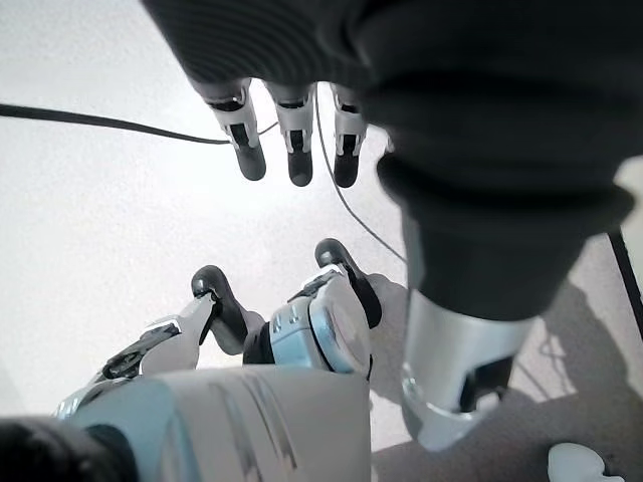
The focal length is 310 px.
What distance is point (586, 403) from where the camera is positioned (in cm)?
56.0

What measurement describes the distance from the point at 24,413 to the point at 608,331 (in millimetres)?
1332

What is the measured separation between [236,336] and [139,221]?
1.088 feet

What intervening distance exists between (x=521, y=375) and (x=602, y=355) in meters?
0.131

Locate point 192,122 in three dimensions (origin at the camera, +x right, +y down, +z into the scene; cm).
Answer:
(-24.8, -28.8, 63.1)

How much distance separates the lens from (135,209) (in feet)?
2.232

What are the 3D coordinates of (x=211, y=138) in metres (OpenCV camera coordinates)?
(-0.209, -0.255, 0.627)

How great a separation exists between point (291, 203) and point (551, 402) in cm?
61.4

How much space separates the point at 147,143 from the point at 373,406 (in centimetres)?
72.6

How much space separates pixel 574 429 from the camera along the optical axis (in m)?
0.569

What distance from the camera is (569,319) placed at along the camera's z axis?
0.555 m

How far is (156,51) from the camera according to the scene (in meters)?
0.627

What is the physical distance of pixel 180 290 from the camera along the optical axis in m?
0.685

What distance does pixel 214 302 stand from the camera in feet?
1.960

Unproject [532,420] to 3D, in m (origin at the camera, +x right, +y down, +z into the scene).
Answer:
(0.410, 0.293, 0.587)

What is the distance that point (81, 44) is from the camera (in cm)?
65.8

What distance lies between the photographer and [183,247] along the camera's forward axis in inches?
26.41

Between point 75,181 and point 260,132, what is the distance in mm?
437
